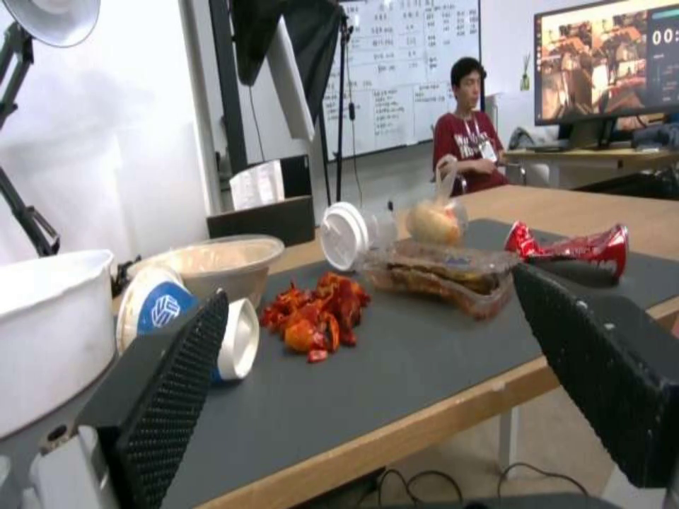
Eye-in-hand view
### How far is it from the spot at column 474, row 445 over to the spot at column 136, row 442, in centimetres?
Around 140.3 cm

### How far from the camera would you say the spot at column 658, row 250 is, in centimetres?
Around 42.2 cm

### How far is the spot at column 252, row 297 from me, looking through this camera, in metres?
Around 0.426 m

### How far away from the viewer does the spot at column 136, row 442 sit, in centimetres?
Around 6.9 cm

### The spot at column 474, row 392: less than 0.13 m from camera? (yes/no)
No

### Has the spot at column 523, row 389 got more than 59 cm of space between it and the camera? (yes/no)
No

